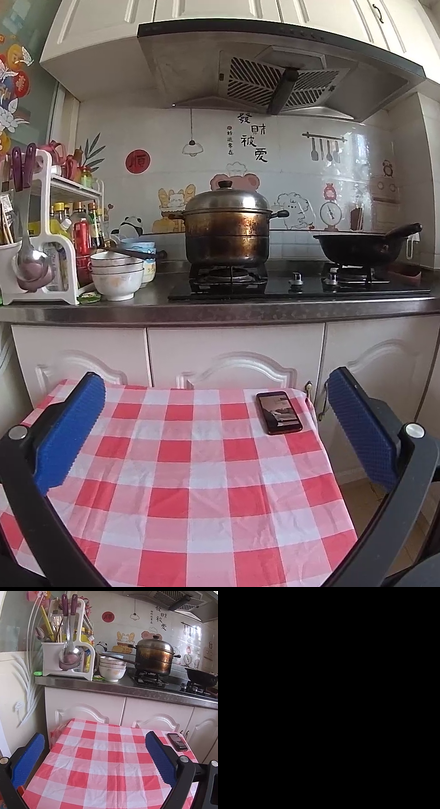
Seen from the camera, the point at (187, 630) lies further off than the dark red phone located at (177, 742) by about 0.393 m.
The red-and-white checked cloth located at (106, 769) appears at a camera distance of 0.357 m.
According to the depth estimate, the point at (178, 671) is 1.053 m from the camera.
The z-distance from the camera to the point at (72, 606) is 0.400 m.
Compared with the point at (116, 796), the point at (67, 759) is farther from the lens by 0.100 m.
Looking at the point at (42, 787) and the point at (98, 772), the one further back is the point at (98, 772).
